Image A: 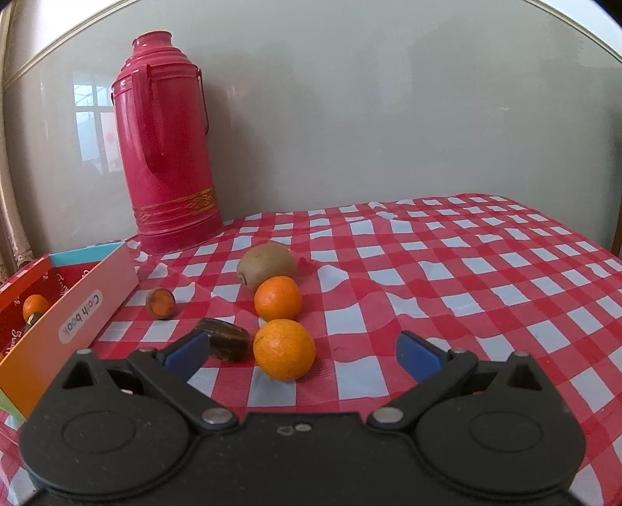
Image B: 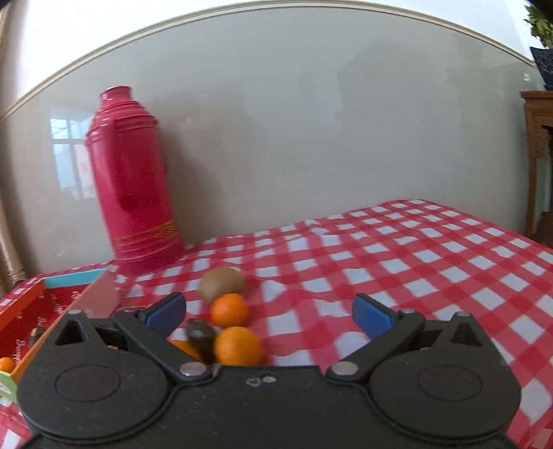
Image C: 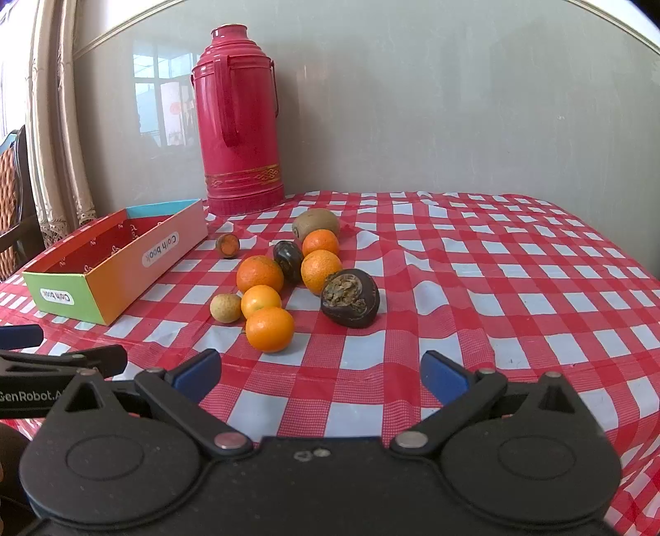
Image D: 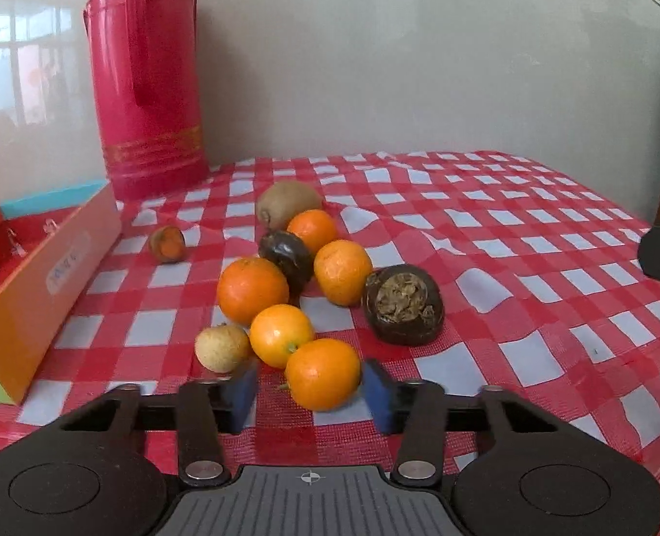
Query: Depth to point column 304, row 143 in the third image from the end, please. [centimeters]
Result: Approx. 54.2cm.
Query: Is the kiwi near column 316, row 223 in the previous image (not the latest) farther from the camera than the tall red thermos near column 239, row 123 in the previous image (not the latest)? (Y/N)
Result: N.
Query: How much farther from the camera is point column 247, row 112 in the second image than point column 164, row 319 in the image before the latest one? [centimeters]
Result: 25.8cm.
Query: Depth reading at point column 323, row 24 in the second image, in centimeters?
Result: Approx. 45.8cm.
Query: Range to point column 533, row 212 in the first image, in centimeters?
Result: Approx. 40.7cm.
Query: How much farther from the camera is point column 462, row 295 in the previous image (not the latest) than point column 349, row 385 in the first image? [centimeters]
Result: 7.8cm.
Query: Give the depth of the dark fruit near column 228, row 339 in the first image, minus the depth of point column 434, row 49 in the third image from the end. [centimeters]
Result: -29.2cm.
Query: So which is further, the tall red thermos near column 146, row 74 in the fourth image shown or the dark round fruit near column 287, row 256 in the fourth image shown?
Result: The tall red thermos.
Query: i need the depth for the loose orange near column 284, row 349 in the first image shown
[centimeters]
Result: Approx. 16.2cm.
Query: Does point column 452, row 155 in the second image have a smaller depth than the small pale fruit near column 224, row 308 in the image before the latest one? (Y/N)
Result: N.
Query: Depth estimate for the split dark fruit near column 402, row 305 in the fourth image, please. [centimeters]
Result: Approx. 18.1cm.
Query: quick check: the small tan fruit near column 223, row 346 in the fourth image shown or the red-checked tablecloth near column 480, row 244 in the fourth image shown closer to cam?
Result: The small tan fruit.
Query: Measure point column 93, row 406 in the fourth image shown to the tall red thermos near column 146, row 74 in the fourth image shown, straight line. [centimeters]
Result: Approx. 38.6cm.
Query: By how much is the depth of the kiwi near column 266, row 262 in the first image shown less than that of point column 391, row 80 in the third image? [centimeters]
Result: 24.1cm.
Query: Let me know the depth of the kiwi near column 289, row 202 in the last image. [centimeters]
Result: Approx. 29.5cm.
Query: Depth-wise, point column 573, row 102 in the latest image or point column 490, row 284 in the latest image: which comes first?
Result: Point column 490, row 284 in the latest image.
